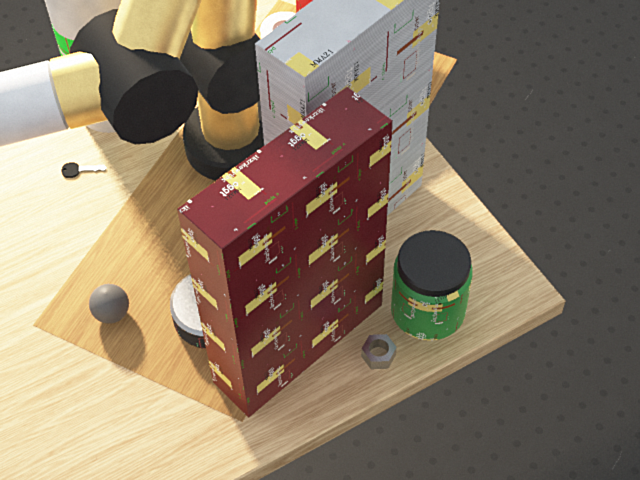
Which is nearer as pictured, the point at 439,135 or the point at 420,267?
the point at 420,267

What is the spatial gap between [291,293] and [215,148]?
1.071ft

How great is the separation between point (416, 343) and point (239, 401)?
20.1 centimetres

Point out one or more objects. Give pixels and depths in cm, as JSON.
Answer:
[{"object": "box", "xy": [291, 248], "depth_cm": 93.4}, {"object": "ball", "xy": [109, 303], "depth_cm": 113.2}]

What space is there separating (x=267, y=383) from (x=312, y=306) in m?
0.10

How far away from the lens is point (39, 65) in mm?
993

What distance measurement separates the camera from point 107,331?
1.16m

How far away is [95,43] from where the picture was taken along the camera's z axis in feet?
3.25

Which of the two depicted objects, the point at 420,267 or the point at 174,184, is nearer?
the point at 420,267

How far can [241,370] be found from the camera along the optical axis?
3.323 ft

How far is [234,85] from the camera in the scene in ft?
3.77

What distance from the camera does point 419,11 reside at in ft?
3.32

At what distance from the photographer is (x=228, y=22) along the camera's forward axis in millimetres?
1101

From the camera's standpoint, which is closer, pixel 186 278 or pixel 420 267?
pixel 420 267

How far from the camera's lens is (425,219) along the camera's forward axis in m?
1.24

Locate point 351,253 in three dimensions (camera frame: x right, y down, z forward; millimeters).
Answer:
(30, 13, 1030)

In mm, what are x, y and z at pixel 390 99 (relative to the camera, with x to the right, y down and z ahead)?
(71, -141, 1073)

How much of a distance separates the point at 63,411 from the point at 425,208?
46.4cm
